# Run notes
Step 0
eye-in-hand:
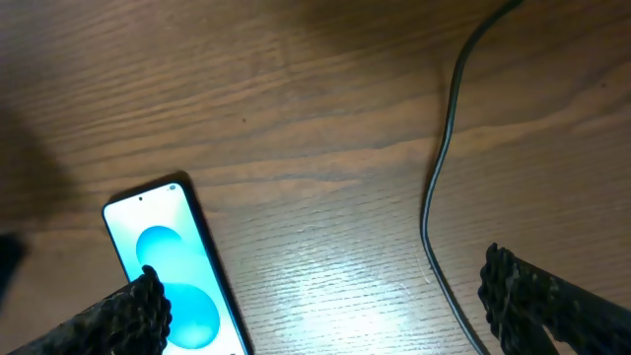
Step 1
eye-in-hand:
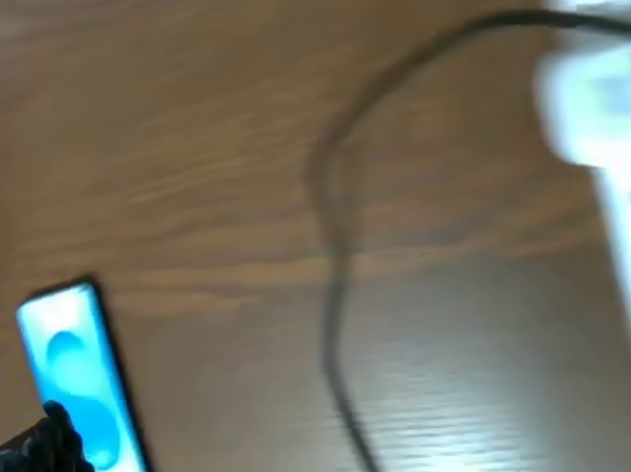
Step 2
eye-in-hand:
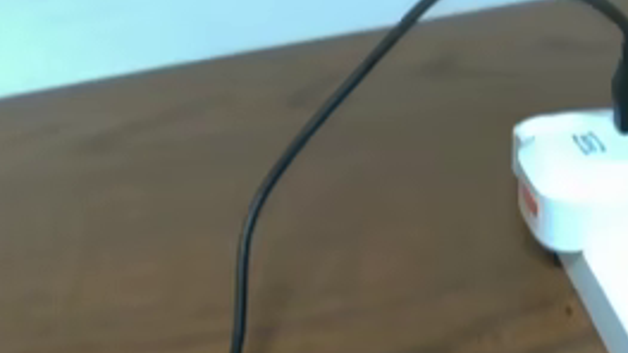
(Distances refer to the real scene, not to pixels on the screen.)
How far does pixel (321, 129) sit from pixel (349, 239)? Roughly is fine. Somewhere around 11 cm.
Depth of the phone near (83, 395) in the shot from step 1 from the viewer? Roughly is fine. Looks like 40 cm.
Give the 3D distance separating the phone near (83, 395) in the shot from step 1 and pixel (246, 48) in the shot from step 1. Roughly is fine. roughly 26 cm
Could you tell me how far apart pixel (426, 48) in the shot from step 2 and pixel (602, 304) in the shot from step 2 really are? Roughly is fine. Just about 29 cm.
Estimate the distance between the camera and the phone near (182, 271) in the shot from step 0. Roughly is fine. Maybe 24 cm.
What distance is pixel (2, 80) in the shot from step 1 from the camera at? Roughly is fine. 42 cm.
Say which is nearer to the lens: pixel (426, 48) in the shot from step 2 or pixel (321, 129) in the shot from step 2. Pixel (321, 129) in the shot from step 2 is nearer the lens.
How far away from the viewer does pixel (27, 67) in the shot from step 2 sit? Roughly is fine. 59 cm.
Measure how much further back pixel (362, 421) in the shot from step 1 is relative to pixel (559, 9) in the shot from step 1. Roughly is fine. It's 6 cm farther away.
